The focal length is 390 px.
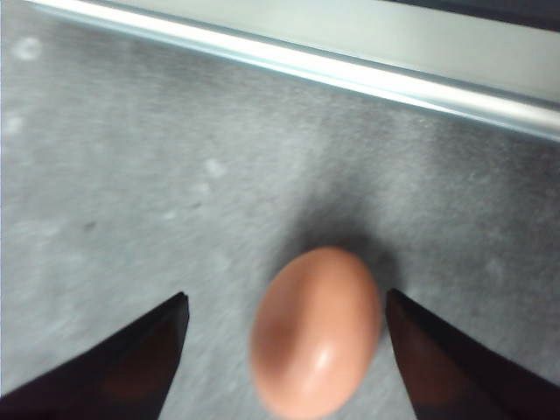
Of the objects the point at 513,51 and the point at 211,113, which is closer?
the point at 513,51

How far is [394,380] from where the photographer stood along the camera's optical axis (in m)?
0.150

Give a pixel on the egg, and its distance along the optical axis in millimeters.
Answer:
(317, 331), 124 millimeters

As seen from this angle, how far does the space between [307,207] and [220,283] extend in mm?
50

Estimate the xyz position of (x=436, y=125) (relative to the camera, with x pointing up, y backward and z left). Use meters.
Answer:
(0.035, -0.164, -0.062)

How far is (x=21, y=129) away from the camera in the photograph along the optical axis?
0.709ft

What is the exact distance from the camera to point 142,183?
19.2 centimetres

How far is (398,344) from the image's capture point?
0.364 ft

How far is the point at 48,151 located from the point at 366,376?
191 millimetres

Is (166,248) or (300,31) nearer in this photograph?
(300,31)

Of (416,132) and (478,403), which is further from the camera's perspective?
(416,132)

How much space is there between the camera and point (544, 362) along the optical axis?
5.49 inches

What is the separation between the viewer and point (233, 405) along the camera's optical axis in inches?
6.36

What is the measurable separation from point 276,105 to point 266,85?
1.2 centimetres

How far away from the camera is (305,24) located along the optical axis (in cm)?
13.5

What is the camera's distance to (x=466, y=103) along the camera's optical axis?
0.135m

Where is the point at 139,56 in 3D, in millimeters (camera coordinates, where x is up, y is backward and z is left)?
(80, -207, 77)
